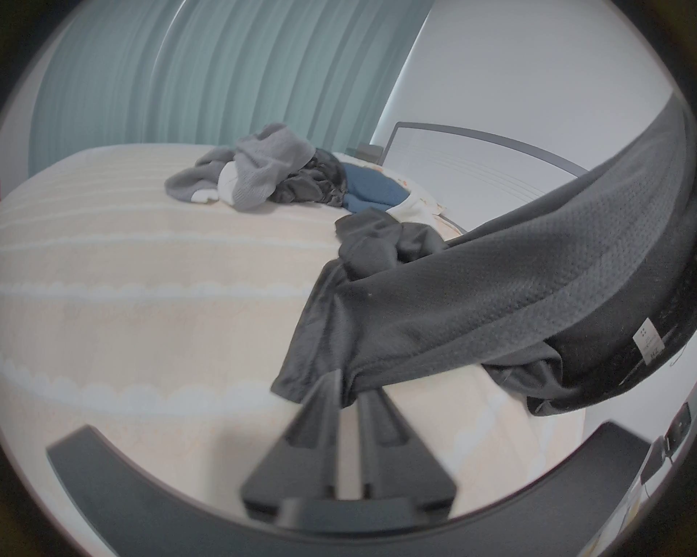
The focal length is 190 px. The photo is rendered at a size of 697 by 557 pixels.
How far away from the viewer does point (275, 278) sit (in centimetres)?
14.8

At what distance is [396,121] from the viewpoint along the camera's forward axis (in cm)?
105.9

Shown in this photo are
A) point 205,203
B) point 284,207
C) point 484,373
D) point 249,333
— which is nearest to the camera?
point 249,333

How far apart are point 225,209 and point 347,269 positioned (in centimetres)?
18.7

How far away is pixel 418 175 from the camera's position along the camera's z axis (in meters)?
0.887

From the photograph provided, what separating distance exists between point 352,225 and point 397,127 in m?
1.262

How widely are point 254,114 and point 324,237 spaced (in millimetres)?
1364

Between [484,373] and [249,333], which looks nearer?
[249,333]

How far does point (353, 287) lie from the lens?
4.99 inches

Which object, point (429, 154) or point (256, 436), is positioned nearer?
point (256, 436)

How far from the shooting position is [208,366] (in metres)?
0.078

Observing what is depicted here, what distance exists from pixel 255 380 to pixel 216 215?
0.202 metres

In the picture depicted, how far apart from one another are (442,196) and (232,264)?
89.5cm

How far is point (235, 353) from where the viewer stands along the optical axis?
0.295 feet

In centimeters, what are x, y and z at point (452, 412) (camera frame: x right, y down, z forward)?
(7.2, 9.2, 10.0)

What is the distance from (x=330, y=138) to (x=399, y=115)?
1.789 ft

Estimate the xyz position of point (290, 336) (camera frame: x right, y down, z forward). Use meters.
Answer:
(-0.035, 0.036, 0.111)

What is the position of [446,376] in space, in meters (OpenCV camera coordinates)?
(0.077, 0.076, 0.125)

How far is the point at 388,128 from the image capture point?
1.131 m

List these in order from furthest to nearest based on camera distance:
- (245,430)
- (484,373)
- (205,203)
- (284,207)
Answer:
(284,207)
(205,203)
(484,373)
(245,430)

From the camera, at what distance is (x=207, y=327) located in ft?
0.307

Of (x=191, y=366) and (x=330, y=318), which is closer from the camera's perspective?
(x=191, y=366)

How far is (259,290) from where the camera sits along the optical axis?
13.2 centimetres
